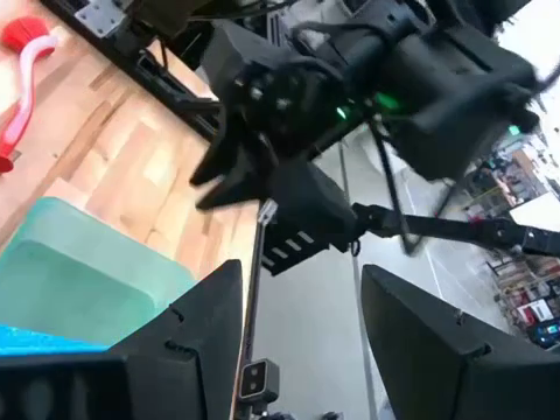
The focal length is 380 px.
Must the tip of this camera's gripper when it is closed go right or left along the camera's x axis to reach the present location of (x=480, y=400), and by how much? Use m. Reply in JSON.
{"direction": "right", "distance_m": 0.022}

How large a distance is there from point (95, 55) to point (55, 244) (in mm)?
357

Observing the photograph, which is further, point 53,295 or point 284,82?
point 53,295

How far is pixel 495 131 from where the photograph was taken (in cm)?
20.1

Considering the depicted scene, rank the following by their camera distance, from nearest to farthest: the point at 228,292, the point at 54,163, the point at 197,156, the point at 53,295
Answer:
the point at 228,292
the point at 53,295
the point at 54,163
the point at 197,156

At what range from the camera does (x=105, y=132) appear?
0.540m

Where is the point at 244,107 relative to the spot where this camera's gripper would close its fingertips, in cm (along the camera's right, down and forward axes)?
(-2.9, -8.1, 11.8)

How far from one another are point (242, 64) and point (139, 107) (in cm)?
47.5

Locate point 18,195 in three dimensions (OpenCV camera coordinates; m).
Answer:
(-0.283, -0.016, 0.399)

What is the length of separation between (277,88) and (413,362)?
0.599ft

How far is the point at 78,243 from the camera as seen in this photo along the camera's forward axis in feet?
1.357

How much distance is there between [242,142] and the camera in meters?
0.292

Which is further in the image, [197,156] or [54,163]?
[197,156]

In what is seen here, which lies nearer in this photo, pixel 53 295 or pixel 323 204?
pixel 323 204

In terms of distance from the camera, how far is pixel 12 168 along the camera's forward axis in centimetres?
39.6

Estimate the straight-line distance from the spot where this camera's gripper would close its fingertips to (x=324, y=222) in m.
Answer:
0.112

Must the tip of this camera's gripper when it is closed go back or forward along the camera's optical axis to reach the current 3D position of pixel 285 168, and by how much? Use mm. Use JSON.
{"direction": "forward", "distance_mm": 133}

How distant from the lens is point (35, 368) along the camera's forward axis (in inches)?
1.34

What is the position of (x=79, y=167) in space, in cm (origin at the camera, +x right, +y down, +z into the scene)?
(-25.7, -5.5, 47.8)

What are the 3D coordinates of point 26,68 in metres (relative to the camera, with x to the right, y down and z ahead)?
(-0.324, -0.181, 0.473)

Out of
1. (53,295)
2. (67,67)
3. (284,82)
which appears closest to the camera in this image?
(284,82)

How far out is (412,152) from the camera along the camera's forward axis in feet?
0.713

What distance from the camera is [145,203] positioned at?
530 mm

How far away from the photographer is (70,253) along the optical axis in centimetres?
41.1

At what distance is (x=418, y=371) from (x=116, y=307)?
41.2cm

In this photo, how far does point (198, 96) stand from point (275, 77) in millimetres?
592

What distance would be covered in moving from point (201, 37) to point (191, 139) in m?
0.386
